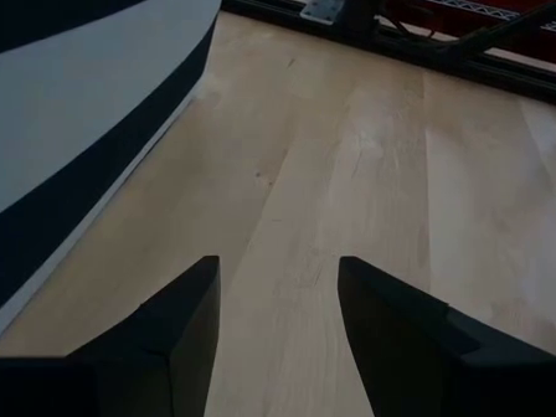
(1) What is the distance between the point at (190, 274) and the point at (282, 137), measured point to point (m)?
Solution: 0.299 m
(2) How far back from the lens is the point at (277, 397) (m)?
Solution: 0.206 m
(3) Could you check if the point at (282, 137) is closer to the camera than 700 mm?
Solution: yes
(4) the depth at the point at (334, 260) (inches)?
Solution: 11.1 in
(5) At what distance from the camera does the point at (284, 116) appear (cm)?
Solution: 40.8 cm
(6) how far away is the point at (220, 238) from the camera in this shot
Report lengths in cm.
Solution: 27.3 cm
